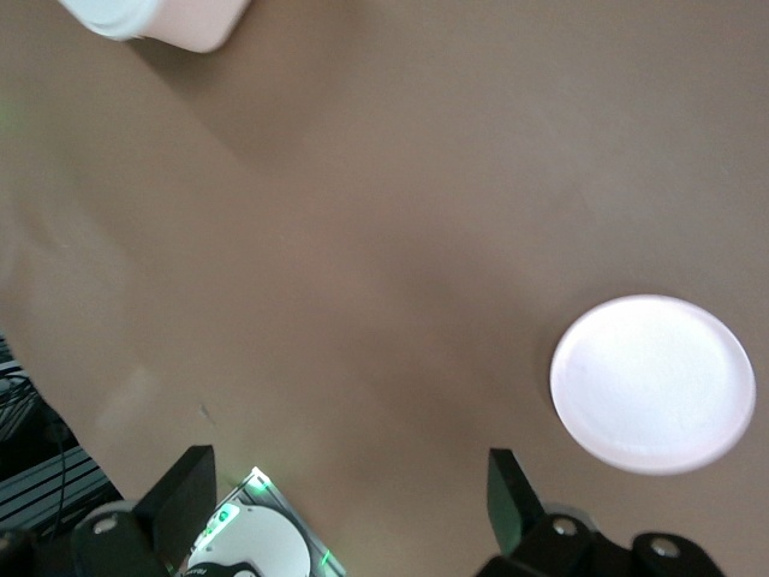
Along the gripper's axis, how far is the white plate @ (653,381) ahead of the jaws, in centimetres? Answer in JSON.
=> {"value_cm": 30.9}
left or right of the jaws: the white plate
Answer in JSON.
=> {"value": "right"}
